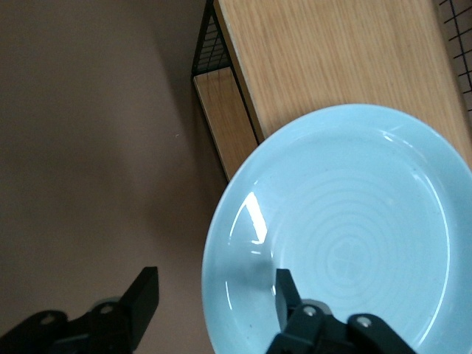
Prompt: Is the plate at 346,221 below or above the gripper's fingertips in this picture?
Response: above

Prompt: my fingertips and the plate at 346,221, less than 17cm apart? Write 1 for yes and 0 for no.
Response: 1

